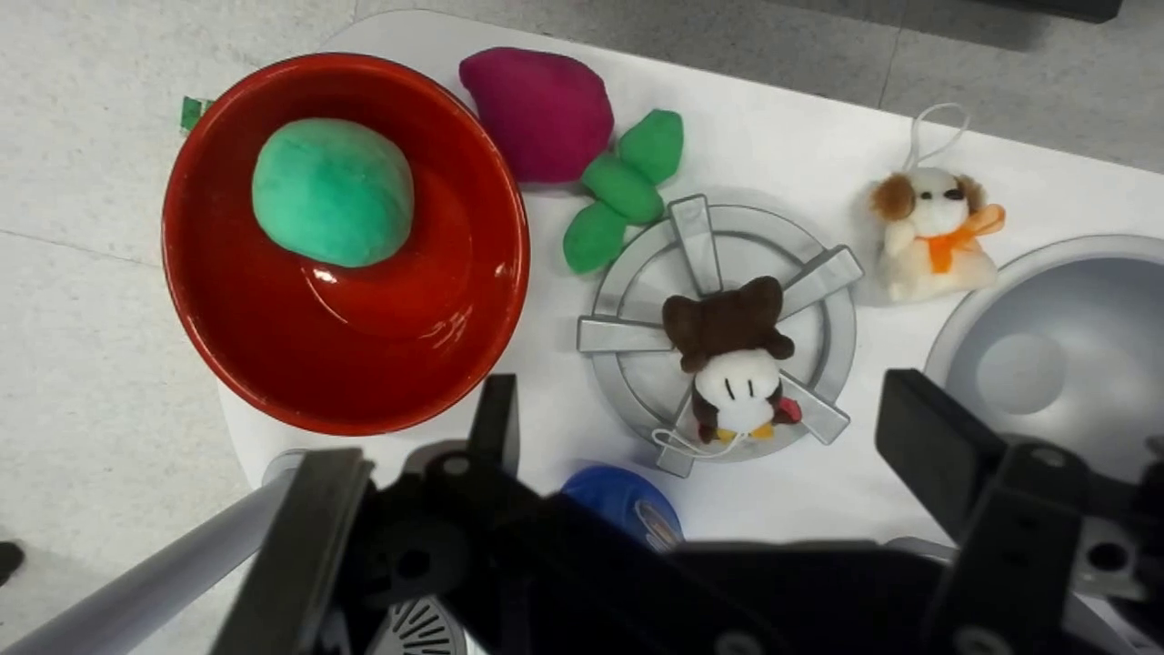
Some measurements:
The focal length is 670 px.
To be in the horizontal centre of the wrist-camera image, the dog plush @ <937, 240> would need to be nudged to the left.
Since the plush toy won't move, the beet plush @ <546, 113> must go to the right in the image to meet it.
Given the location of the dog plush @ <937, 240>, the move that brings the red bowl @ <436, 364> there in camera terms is 244 mm to the right, 60 mm up and 37 mm back.
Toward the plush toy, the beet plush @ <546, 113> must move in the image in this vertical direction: down.
